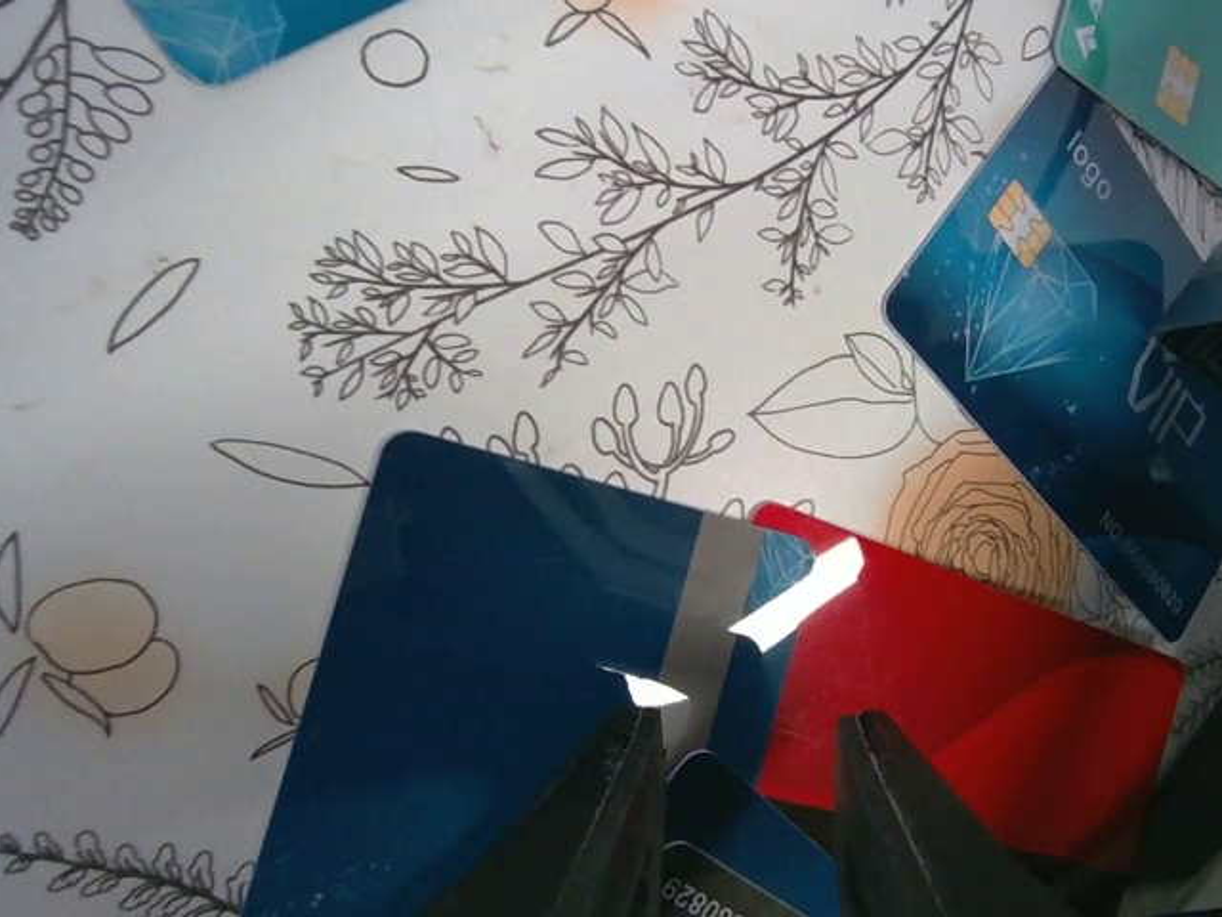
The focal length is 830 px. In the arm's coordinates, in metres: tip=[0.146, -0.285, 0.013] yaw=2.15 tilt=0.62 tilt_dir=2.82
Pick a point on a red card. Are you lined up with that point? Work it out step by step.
Red card: at (993, 686)
Where the gripper would land if lowered straight down: (713, 725)
Gap right in the picture ≈ 0.047 m
Gap up in the picture ≈ -0.003 m
Picture right, in the arm's axes = (cos(yaw), sin(yaw)) = (cos(2.15), sin(2.15)) = (-0.547, 0.837)
Picture up, in the arm's axes = (-sin(yaw), cos(yaw)) = (-0.837, -0.547)
Move = gap right · picture right + gap up · picture up = 0.047 · (-0.547, 0.837) + (-0.003) · (-0.837, -0.547) = (-0.023, 0.041) m
Target = tip + move = (0.146, -0.285) + (-0.023, 0.041) = (0.123, -0.244) m
Distance to move = √((-0.023)² + 0.041²) = 0.047 m
Lined up (within 0.02 m)? 0.047 ≥ 0.02, so no
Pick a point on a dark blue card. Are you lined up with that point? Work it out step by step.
Dark blue card: at (499, 686)
Where the gripper would land if lowered straight down: (713, 725)
Gap right in the picture ≈ -0.026 m
Gap up in the picture ≈ 0.009 m
Picture right, in the arm's axes = (cos(yaw), sin(yaw)) = (cos(2.15), sin(2.15)) = (-0.547, 0.837)
Picture up, in the arm's axes = (-sin(yaw), cos(yaw)) = (-0.837, -0.547)
Move = gap right · picture right + gap up · picture up = -0.026 · (-0.547, 0.837) + 0.009 · (-0.837, -0.547) = (0.007, -0.027) m
Target = tip + move = (0.146, -0.285) + (0.007, -0.027) = (0.153, -0.312) m
Distance to move = √(0.007² + (-0.027)²) = 0.028 m
Lined up (within 0.02 m)? 0.028 ≥ 0.02, so no
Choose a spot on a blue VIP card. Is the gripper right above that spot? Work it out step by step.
Blue VIP card: at (1070, 362)
Where the gripper would land if lowered straight down: (713, 725)
Gap right in the picture ≈ 0.063 m
Gap up in the picture ≈ 0.046 m
Picture right, in the arm's axes = (cos(yaw), sin(yaw)) = (cos(2.15), sin(2.15)) = (-0.547, 0.837)
Picture up, in the arm's axes = (-sin(yaw), cos(yaw)) = (-0.837, -0.547)
Move = gap right · picture right + gap up · picture up = 0.063 · (-0.547, 0.837) + 0.046 · (-0.837, -0.547) = (-0.073, 0.028) m
Target = tip + move = (0.146, -0.285) + (-0.073, 0.028) = (0.073, -0.257) m
Distance to move = √((-0.073)² + 0.028²) = 0.078 m
Lined up (within 0.02 m)? 0.078 ≥ 0.02, so no
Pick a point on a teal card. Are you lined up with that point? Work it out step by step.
Teal card: at (1184, 77)
Where the gripper would land if lowered straight down: (713, 725)
Gap right in the picture ≈ 0.087 m
Gap up in the picture ≈ 0.093 m
Picture right, in the arm's axes = (cos(yaw), sin(yaw)) = (cos(2.15), sin(2.15)) = (-0.547, 0.837)
Picture up, in the arm's axes = (-sin(yaw), cos(yaw)) = (-0.837, -0.547)
Move = gap right · picture right + gap up · picture up = 0.087 · (-0.547, 0.837) + 0.093 · (-0.837, -0.547) = (-0.125, 0.022) m
Target = tip + move = (0.146, -0.285) + (-0.125, 0.022) = (0.021, -0.263) m
Distance to move = √((-0.125)² + 0.022²) = 0.127 m
Lined up (within 0.02 m)? 0.127 ≥ 0.02, so no
